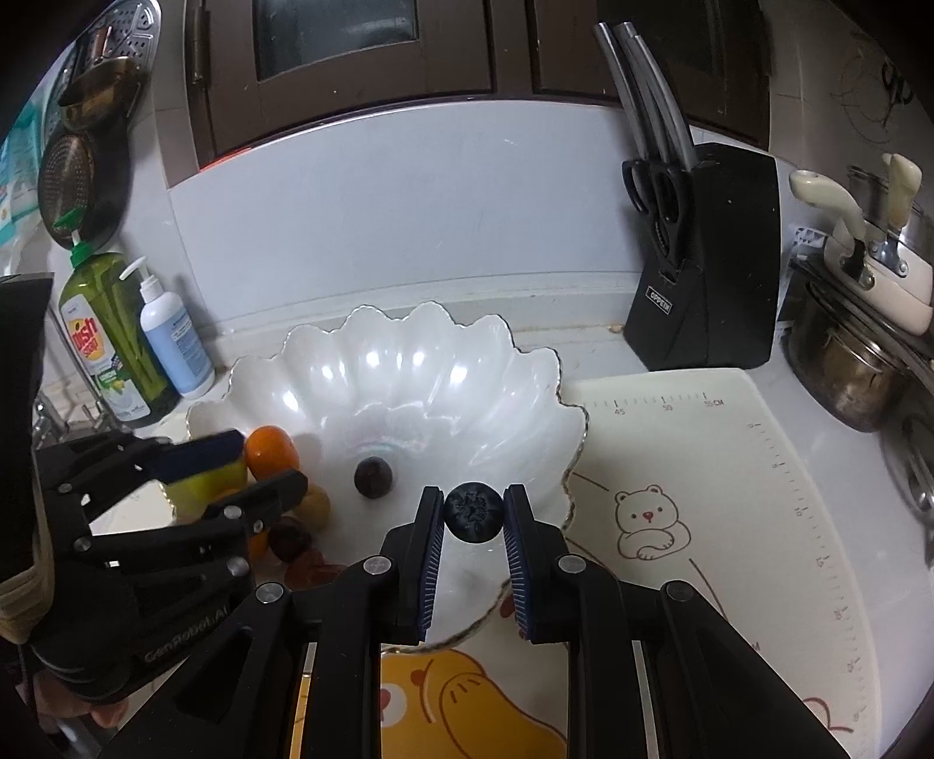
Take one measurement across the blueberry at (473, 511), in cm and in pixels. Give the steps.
True size ≈ 2.1 cm
Opposite edges: (473, 481), (473, 543)
Size in the image = 543 − 481 = 62 px
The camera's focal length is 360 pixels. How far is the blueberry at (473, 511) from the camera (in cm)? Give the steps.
Depth = focal length × true size / size in the image = 360 × 2.1 / 62 = 12.2 cm
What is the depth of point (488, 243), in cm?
34.1
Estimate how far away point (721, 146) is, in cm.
20.1
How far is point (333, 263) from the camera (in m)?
0.340
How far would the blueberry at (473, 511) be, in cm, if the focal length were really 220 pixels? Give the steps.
Depth = focal length × true size / size in the image = 220 × 2.1 / 62 = 7.5 cm
